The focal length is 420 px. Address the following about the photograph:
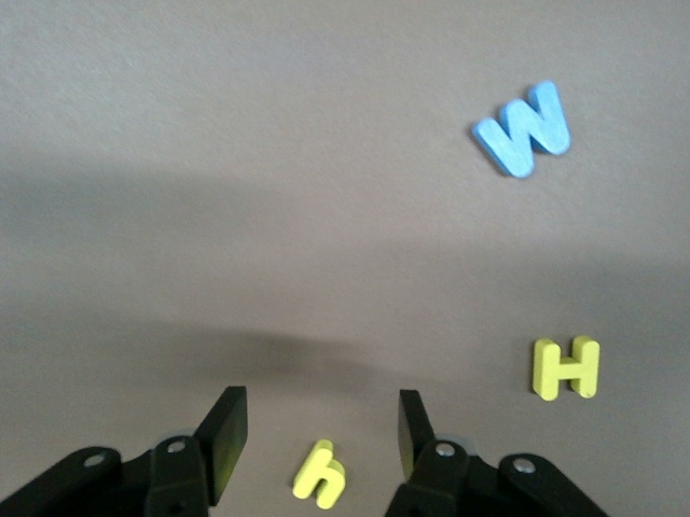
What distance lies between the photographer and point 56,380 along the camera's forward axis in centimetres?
21.2

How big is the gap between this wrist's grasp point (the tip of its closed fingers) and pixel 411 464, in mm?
49

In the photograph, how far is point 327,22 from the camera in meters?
0.181

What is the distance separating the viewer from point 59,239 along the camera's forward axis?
0.197m

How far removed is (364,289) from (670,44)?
0.583 feet

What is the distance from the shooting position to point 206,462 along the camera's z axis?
117 millimetres

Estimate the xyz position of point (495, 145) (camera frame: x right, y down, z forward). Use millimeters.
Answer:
(66, -53, 187)

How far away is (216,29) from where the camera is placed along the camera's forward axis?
0.591ft

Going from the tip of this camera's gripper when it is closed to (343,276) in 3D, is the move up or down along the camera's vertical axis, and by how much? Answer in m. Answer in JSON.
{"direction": "up", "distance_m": 0.056}

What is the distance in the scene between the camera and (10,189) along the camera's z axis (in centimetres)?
19.2

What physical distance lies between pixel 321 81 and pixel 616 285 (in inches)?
6.96

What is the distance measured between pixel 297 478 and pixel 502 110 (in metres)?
0.213

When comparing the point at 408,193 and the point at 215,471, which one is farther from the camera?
the point at 408,193

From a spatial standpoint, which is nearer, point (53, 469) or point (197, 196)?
point (53, 469)

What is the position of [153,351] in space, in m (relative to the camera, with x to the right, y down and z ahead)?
(-0.099, 0.045, 0.210)

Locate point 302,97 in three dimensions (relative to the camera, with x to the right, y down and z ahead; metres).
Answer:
(-0.021, -0.075, 0.187)

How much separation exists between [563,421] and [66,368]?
263 mm

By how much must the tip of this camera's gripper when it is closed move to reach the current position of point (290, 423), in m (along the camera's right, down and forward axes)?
(-0.020, 0.023, 0.057)

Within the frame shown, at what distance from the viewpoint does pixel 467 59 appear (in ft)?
0.611

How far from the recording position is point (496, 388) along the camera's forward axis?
22.1 centimetres

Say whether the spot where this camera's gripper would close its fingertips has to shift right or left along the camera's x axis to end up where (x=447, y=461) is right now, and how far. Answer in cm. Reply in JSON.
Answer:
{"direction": "right", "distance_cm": 3.6}

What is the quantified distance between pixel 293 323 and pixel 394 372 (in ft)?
0.190

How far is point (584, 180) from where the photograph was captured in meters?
0.199

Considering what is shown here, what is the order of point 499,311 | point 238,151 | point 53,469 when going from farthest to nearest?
1. point 499,311
2. point 238,151
3. point 53,469

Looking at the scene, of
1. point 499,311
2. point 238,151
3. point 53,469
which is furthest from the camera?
point 499,311

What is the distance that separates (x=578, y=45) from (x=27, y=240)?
0.271 m

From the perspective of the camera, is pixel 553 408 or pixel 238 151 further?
pixel 553 408
